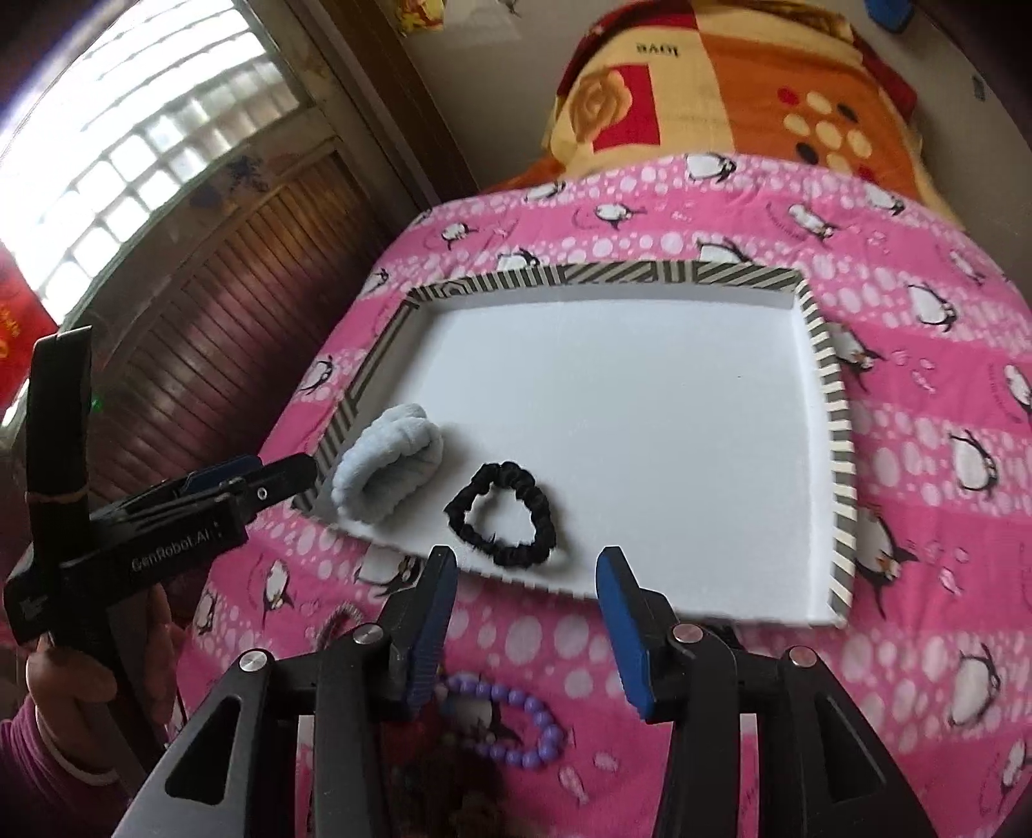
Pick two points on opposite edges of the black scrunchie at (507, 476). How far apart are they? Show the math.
True size ≈ 4.7 cm
Opposite edges: (480, 550), (537, 486)
Apparent size = √((537 - 480)² + (550 - 486)²) = 86 px
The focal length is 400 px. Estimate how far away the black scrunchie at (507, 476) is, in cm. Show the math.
Distance = focal length × true size / apparent size = 400 × 4.7 / 86 = 21.9 cm
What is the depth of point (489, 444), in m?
0.258
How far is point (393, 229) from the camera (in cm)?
60.4
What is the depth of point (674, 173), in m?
0.298
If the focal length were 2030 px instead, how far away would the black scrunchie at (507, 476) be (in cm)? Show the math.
Distance = focal length × true size / apparent size = 2030 × 4.7 / 86 = 110.9 cm
